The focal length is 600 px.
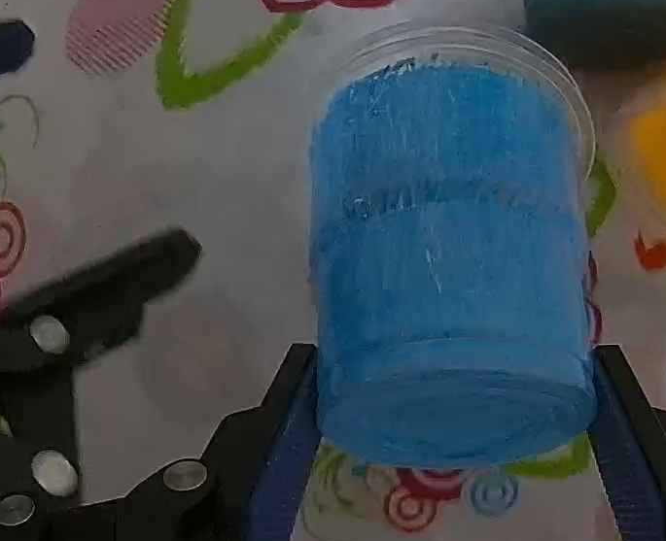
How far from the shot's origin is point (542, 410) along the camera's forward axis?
0.098 metres

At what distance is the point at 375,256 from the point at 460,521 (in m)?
0.125

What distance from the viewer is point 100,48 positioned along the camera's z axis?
233 millimetres

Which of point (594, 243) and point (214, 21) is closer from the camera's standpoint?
point (594, 243)

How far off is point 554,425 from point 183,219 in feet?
0.512

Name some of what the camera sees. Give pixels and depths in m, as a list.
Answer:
- blue sleeve [450,263]: 0.098 m

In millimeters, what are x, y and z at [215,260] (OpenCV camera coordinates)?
(-42, -3, 212)

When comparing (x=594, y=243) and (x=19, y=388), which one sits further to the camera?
(x=594, y=243)

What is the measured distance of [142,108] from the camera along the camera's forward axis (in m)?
0.225

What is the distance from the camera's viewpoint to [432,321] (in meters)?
0.093

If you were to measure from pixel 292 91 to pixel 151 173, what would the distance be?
0.063 m

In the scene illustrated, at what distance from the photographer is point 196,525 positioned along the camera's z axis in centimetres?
7.4

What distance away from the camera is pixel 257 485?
79mm

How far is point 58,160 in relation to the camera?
0.763 feet

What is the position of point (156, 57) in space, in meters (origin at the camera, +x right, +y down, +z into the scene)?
(-0.075, -0.083, 0.226)

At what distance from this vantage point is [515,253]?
99 millimetres

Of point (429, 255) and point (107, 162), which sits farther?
point (107, 162)

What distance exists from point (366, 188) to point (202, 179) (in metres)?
0.121
